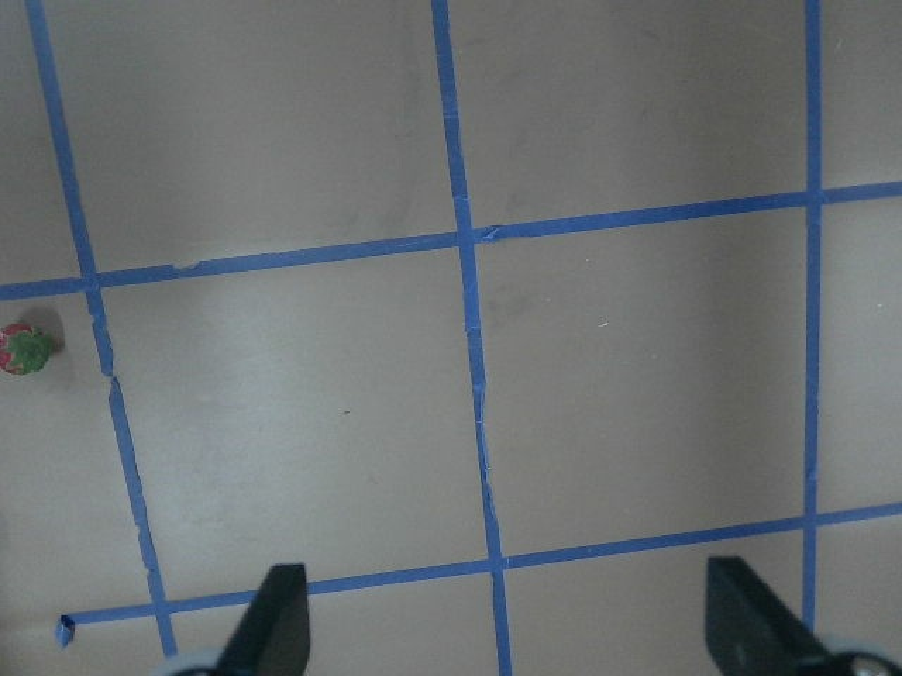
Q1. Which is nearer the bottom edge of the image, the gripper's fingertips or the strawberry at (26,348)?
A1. The gripper's fingertips are nearer the bottom of the image than the strawberry at (26,348).

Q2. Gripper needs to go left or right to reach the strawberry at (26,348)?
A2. For the strawberry at (26,348), it's left.

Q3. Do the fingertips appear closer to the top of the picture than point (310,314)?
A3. No.

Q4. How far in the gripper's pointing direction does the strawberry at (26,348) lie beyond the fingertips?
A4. Around 24.4 cm to go.

